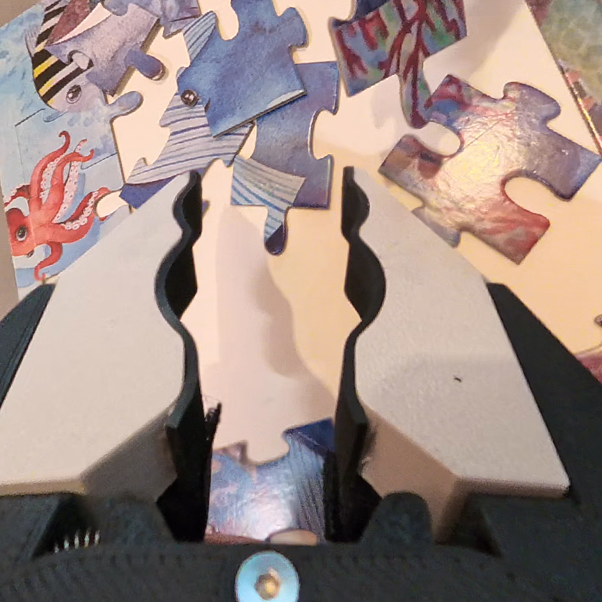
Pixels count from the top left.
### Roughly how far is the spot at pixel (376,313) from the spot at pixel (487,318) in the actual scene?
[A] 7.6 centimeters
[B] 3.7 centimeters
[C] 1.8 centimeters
[C] 1.8 centimeters

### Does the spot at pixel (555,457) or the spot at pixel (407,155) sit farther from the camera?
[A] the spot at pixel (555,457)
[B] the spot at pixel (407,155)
[B] the spot at pixel (407,155)

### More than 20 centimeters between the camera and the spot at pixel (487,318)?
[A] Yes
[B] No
[B] No

